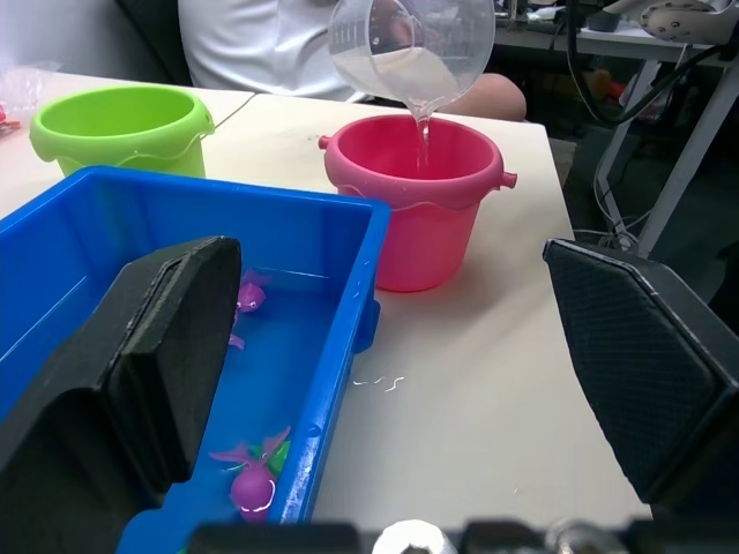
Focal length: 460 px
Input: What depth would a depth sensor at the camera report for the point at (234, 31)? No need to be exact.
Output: It's 79 centimetres away.
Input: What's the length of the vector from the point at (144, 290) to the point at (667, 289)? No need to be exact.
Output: They're about 8 centimetres apart.
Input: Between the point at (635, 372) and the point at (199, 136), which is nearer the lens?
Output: It's the point at (635, 372).
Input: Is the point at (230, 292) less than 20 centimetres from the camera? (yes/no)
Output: Yes.
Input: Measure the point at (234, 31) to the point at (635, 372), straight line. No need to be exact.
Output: About 89 centimetres apart.
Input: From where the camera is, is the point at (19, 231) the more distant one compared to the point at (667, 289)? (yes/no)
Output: Yes.
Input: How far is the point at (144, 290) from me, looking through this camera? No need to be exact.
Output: Around 6 centimetres.
